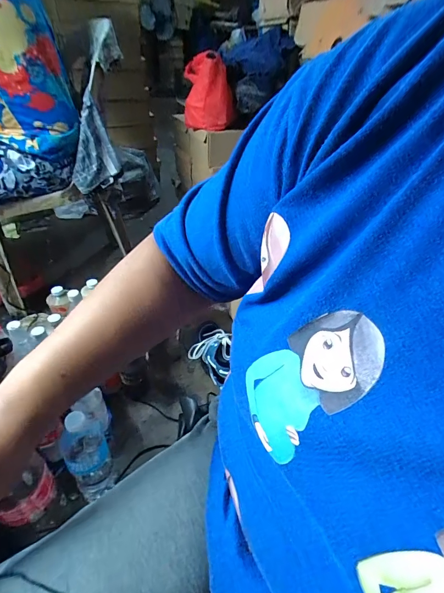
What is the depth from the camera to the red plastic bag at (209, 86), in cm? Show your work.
Edge pixels: (209, 50), (209, 131)
True span across the view ≈ 24.5 cm
Span in the image = 131 − 50 = 81 px
Focal length ≈ 330 px
Depth = focal length × true span / span in the image = 330 × 24.5 / 81 = 99.8 cm
